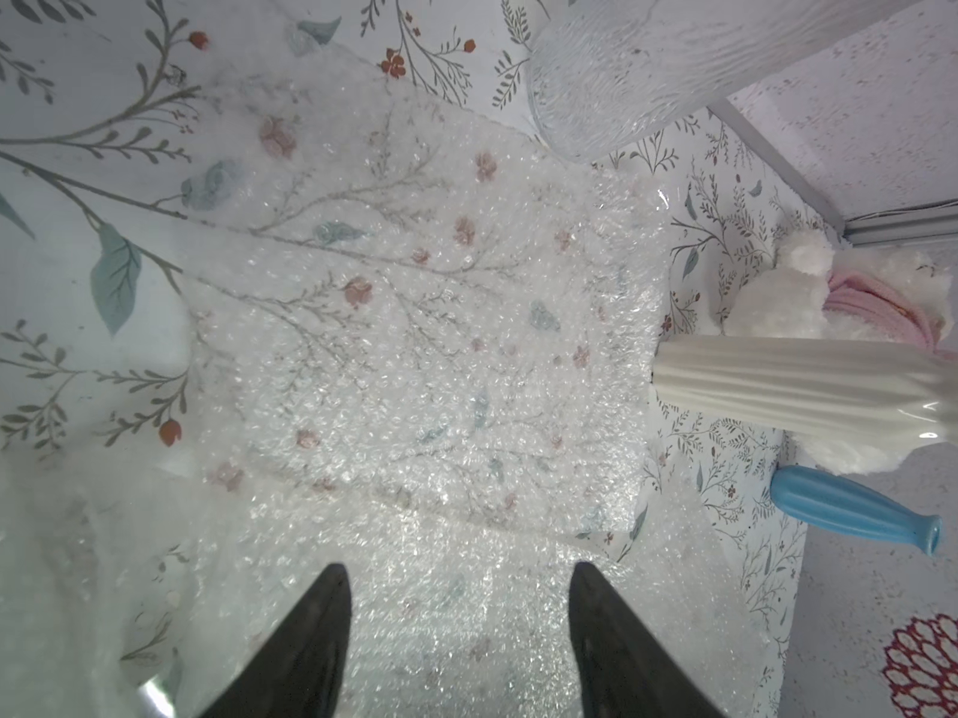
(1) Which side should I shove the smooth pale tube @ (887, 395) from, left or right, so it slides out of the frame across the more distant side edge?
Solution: right
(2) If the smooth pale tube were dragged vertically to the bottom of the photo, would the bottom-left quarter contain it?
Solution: no
